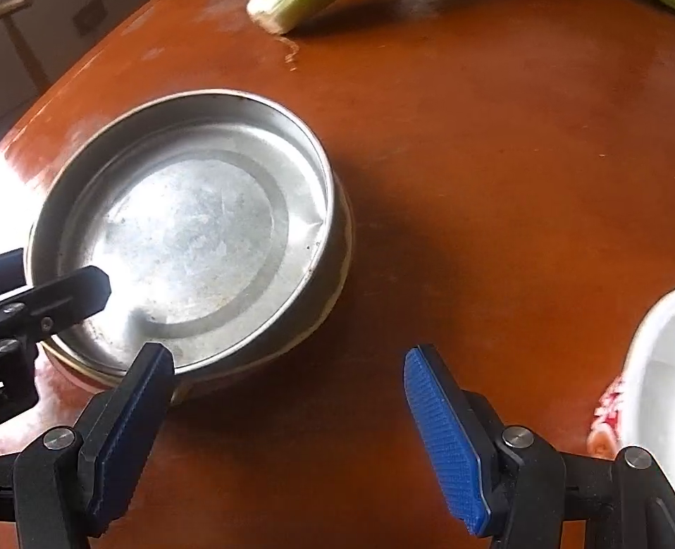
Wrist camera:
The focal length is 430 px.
For pixel (611, 367) and pixel (418, 373), whose distance to the camera is larger? Use a full sentence.

Between pixel (611, 367) and pixel (418, 373), the object deeper in the scene is pixel (611, 367).

Is pixel (483, 300) more distant from the camera than 30 cm? Yes or no?

No

Which is at less depth: pixel (97, 290) or pixel (618, 354)? Use a full sentence.

Between pixel (618, 354) and pixel (97, 290), the nearer to the camera turns out to be pixel (97, 290).

Depth of pixel (458, 325) from the viewer, in cm? Use a full sentence.

Pixel (458, 325) has a depth from the camera of 19.1 cm.

Give the depth of pixel (257, 132) relative to the camera. Answer in cm. Use a full sentence.

In this image, the depth of pixel (257, 132) is roughly 19.6 cm.

